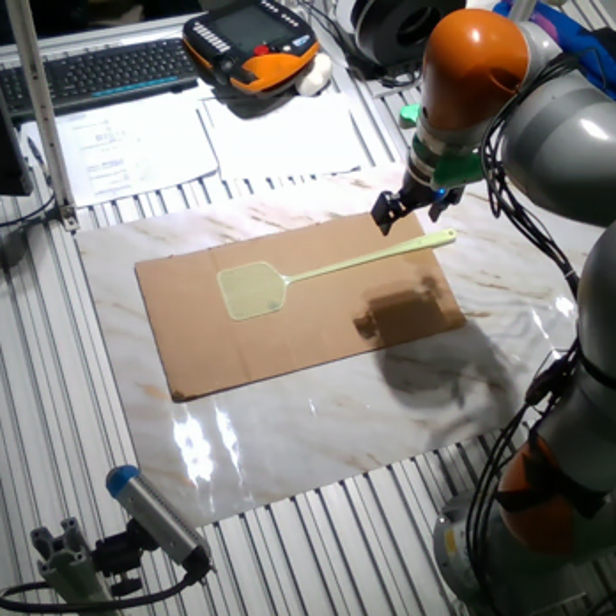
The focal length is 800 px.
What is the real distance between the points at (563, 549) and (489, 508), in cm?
9.9
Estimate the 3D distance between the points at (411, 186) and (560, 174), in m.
0.391
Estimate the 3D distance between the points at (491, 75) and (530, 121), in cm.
11.8
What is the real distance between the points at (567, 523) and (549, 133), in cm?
44.9
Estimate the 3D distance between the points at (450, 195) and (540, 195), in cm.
44.4
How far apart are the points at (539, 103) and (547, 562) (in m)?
0.552
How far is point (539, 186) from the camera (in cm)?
86.9
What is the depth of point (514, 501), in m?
0.974
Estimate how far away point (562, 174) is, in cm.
84.2
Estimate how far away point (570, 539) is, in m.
0.957
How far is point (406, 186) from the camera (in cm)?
123.2
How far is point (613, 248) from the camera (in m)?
0.734
